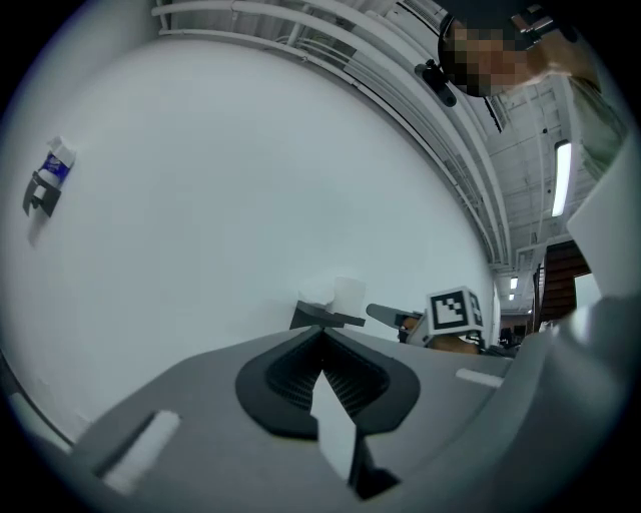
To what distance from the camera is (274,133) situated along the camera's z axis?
45.8 cm

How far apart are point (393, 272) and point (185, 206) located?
2.422 feet

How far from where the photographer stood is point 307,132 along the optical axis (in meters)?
0.53

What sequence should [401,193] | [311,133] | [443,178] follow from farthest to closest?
1. [443,178]
2. [401,193]
3. [311,133]

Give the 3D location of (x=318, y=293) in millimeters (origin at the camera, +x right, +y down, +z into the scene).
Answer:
(-7, 108, 423)

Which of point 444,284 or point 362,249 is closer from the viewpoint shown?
point 362,249

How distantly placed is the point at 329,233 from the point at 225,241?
300mm

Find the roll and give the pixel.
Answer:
(347, 296)

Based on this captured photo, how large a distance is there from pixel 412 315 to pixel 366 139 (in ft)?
2.98

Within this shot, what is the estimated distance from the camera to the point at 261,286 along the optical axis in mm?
363

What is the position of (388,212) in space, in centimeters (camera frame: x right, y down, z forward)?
(30.7, -19.6, 65.0)

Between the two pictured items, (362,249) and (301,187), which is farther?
(362,249)

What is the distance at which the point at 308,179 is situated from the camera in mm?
485

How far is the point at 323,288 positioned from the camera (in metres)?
0.43

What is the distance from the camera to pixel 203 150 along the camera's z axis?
336mm

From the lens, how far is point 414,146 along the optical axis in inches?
41.80

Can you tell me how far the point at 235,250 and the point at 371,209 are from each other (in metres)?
0.52

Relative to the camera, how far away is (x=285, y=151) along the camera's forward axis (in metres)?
0.46
